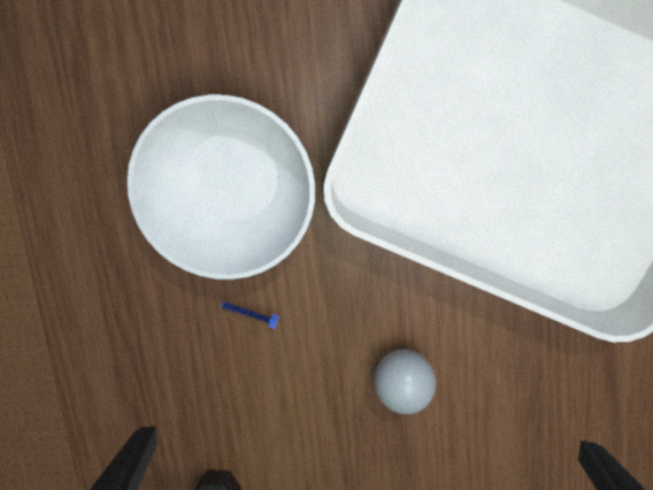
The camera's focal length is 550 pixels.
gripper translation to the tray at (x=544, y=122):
right: 13.3 cm, then up: 3.9 cm, then forward: 26.3 cm
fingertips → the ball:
27.0 cm
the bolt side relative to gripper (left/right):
left
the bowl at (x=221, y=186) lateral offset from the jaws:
left: 8.2 cm
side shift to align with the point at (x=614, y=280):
right: 19.0 cm
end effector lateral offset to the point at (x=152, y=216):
left: 12.3 cm
